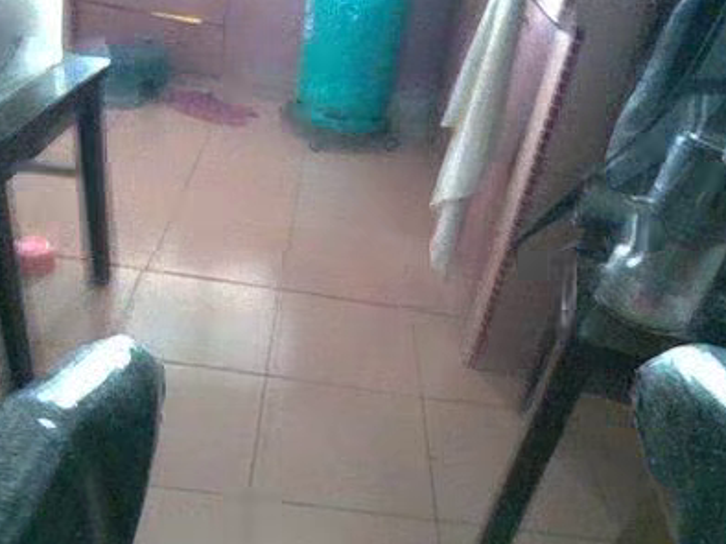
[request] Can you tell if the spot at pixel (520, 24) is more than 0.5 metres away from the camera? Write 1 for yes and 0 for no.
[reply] 1
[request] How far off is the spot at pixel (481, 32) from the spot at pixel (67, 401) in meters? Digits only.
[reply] 1.247
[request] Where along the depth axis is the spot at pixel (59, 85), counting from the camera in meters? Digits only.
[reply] 1.010
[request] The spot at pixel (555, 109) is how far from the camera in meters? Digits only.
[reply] 1.065
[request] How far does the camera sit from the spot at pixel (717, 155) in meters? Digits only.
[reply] 0.696
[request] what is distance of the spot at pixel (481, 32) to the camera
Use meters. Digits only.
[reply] 1.236
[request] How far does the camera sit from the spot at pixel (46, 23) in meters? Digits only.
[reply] 1.024
